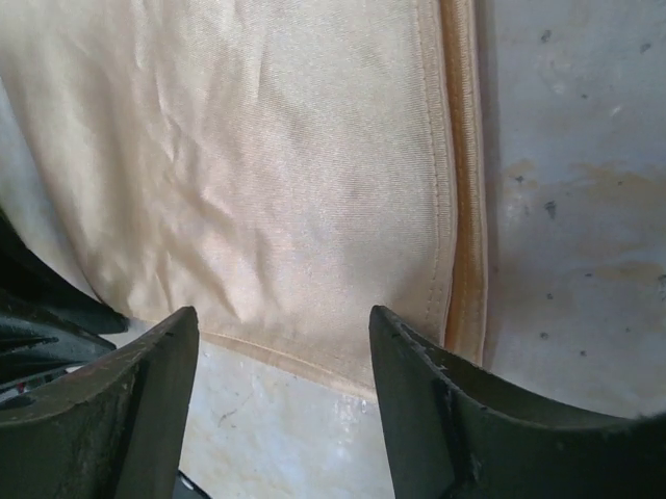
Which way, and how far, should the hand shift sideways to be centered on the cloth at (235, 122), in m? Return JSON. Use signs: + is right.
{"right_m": -0.019}
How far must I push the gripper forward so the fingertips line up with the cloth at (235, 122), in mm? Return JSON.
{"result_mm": 69}
